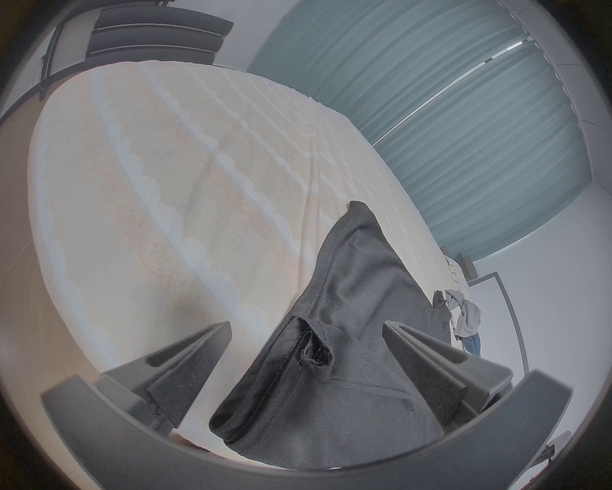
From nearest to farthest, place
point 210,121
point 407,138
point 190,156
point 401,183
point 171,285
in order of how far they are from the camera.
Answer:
1. point 171,285
2. point 190,156
3. point 210,121
4. point 407,138
5. point 401,183

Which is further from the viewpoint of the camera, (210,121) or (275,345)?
(210,121)

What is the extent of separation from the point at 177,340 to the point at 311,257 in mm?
123

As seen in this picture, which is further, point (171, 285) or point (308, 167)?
point (308, 167)

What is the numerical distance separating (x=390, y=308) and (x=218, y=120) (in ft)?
1.070

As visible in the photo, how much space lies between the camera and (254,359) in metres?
0.089

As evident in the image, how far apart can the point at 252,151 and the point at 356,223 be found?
16.2cm

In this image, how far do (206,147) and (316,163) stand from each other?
0.167 m

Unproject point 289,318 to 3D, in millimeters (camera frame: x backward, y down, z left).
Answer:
(-115, 53, 12)

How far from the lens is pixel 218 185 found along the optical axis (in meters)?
0.123

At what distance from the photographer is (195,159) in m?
0.117

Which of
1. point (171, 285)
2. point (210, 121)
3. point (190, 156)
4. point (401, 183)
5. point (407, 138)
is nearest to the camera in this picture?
point (171, 285)

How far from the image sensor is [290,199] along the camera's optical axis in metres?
0.175

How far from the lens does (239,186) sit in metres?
0.137

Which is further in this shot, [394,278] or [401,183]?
[401,183]

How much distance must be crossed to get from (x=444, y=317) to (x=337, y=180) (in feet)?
1.810

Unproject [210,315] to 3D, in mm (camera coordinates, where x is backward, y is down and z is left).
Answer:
(-84, 41, 55)

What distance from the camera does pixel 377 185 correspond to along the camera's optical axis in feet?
1.571

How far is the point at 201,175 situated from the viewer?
11.6 cm

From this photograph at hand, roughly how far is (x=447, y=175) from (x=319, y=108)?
135.5 centimetres

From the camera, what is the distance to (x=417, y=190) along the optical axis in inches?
52.78

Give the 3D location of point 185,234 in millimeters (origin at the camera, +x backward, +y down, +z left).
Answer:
(-92, -7, 77)

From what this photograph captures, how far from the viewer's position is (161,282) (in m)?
0.073
